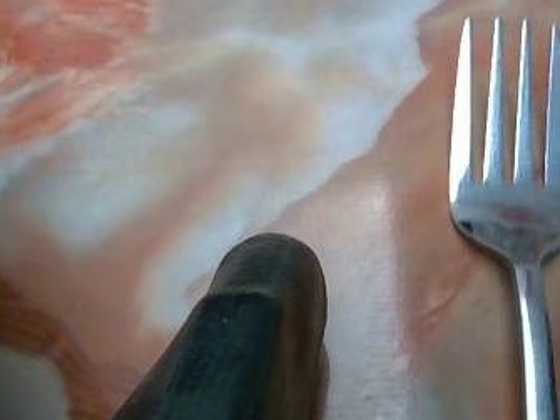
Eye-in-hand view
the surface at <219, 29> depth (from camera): 168 millimeters
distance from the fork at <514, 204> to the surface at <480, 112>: 28 millimeters
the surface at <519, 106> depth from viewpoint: 144 millimeters
